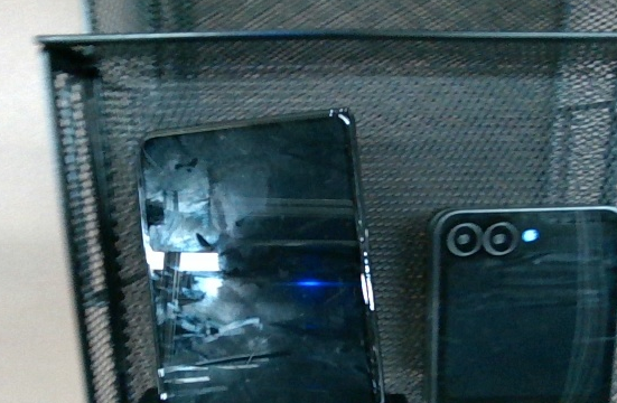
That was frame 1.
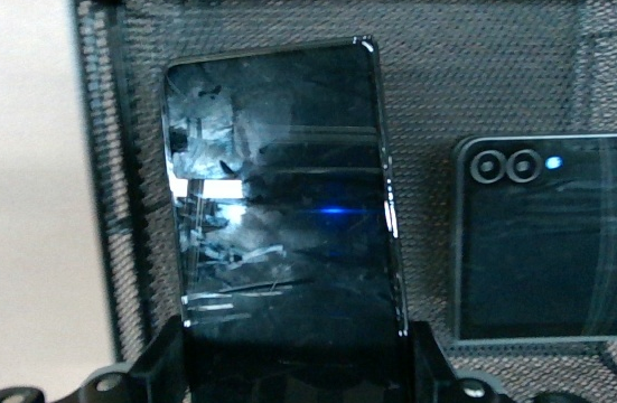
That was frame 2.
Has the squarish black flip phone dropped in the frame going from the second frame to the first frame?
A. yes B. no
A. yes
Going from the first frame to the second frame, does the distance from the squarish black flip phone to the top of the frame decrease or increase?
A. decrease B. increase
A. decrease
